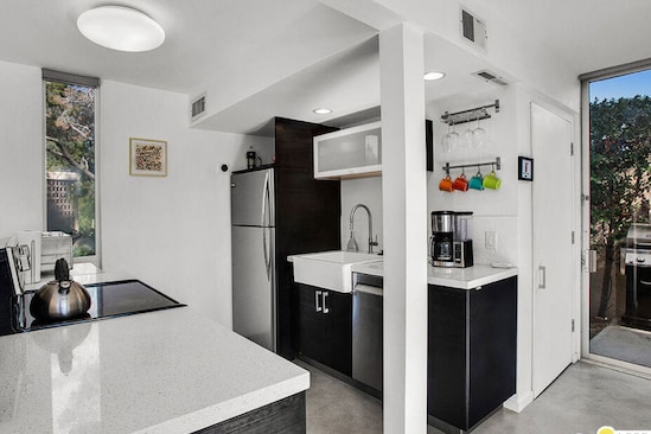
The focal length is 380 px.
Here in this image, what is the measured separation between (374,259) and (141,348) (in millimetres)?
2357

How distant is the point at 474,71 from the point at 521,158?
0.67 metres

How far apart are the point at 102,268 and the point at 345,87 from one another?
2.44 meters

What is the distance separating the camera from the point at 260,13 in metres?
2.12

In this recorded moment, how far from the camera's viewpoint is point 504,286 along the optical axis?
2.43 metres

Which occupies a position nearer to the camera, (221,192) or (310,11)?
(310,11)

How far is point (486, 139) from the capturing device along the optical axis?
8.67 feet

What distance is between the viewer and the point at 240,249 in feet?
11.9

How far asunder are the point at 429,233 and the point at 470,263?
1.38 ft

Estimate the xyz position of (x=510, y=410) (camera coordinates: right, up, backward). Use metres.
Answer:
(1.20, -1.27, -2.53)

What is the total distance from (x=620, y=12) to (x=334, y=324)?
2638 millimetres

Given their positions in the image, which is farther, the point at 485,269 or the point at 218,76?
the point at 218,76

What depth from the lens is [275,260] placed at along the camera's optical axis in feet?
10.4

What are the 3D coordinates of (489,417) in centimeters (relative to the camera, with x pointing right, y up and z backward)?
(102, -126, -243)

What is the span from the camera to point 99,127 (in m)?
3.06

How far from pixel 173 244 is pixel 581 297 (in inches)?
142

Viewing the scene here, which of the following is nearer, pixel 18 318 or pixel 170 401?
pixel 170 401

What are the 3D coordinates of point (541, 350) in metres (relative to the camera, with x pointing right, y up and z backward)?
(1.54, -0.96, -2.79)

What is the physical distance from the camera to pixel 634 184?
309cm

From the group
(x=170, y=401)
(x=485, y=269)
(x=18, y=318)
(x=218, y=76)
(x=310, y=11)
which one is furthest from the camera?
(x=218, y=76)

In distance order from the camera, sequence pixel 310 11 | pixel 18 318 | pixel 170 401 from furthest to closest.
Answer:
1. pixel 310 11
2. pixel 18 318
3. pixel 170 401

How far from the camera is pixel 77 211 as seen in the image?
9.88ft

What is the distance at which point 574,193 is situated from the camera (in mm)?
3274
